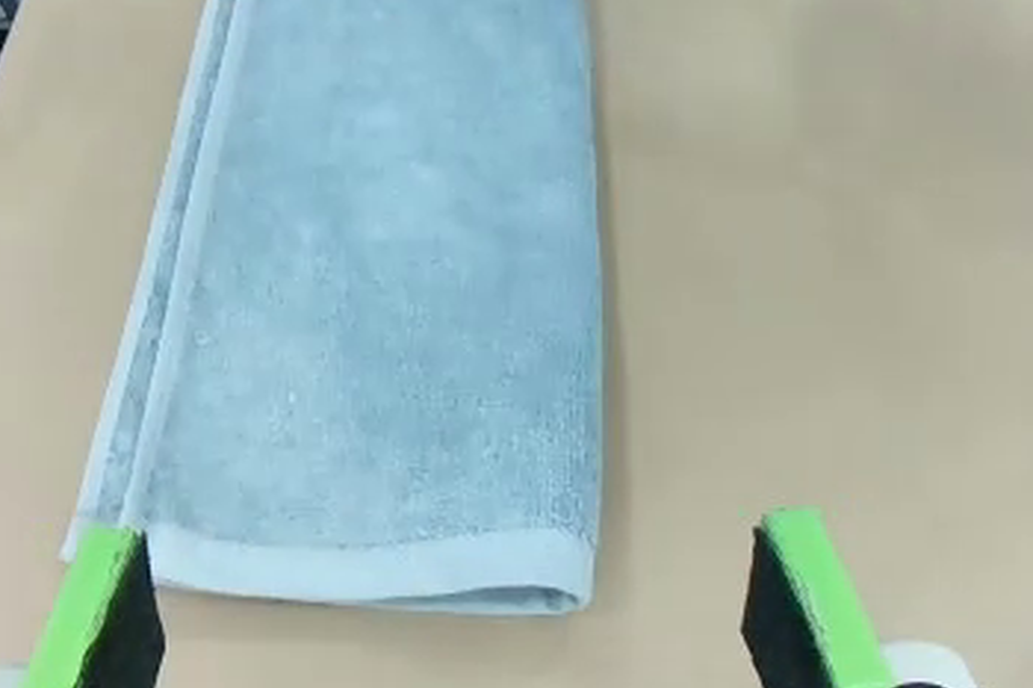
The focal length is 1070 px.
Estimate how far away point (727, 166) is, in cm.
43.1
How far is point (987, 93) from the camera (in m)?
0.457
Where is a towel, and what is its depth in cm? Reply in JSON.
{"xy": [352, 408], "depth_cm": 36.8}
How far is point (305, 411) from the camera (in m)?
0.368
